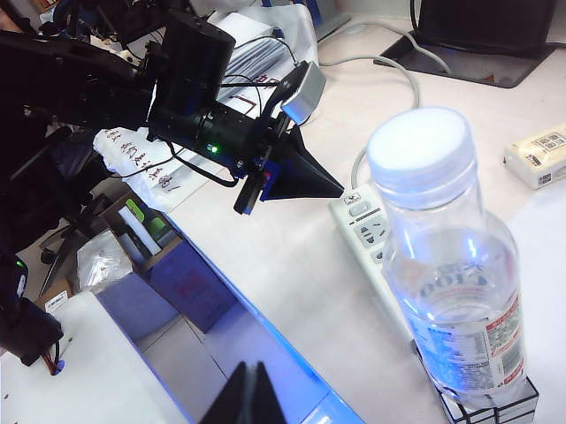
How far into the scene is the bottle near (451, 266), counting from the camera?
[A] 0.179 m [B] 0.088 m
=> A
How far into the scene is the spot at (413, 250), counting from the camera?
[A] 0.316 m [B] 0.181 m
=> B
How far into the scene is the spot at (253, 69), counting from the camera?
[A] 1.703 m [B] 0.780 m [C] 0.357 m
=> B
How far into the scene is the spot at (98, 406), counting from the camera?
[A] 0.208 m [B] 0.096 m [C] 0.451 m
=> C
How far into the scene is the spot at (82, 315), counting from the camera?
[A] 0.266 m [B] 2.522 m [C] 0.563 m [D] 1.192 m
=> C
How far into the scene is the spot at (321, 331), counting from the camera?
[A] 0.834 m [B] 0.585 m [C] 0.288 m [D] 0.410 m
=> D
